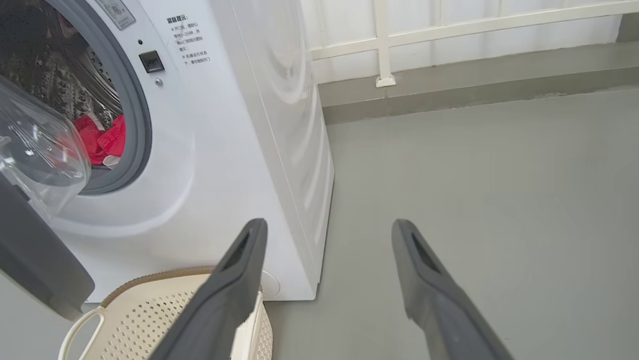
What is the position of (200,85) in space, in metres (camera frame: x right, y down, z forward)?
(-0.132, -0.106, 0.349)

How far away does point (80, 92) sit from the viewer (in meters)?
0.648

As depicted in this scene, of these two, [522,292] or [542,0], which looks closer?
[522,292]

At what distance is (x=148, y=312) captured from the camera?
57.7cm

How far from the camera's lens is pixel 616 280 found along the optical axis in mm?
503

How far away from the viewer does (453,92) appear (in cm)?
105.7

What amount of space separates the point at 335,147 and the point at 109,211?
67.3 centimetres

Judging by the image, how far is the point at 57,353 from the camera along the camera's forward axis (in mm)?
632

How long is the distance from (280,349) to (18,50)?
713mm

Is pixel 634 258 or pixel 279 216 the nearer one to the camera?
pixel 279 216

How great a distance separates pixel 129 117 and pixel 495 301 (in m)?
0.623

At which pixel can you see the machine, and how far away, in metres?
[242,107], 0.361 metres

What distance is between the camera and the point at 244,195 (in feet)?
1.451

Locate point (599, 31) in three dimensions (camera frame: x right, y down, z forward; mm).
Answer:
(1013, -536, 1093)

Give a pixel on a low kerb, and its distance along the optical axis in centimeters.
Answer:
(518, 74), 103.2 centimeters

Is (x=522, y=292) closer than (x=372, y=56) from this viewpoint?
Yes

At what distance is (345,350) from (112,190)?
1.495ft

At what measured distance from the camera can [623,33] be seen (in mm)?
1073

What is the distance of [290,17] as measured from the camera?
1.840 ft
